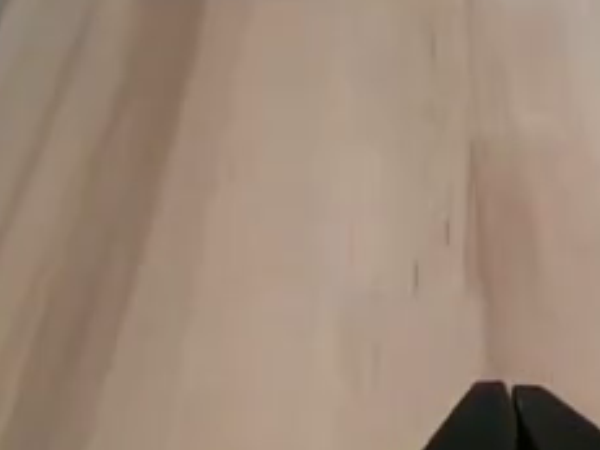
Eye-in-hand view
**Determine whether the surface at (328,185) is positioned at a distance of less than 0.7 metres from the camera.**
Yep.

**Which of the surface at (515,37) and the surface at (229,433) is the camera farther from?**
surface at (515,37)

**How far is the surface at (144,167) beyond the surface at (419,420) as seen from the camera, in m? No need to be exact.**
0.08

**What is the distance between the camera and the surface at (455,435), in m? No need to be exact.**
0.09

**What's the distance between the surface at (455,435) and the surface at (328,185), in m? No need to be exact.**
0.22

